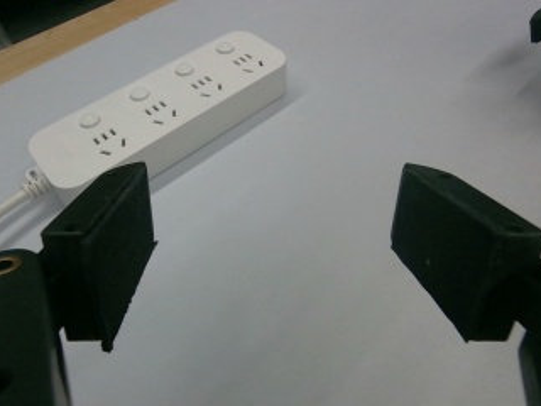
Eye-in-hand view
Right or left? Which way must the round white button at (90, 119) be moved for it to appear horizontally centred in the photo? Right
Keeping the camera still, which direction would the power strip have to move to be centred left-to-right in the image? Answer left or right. Right
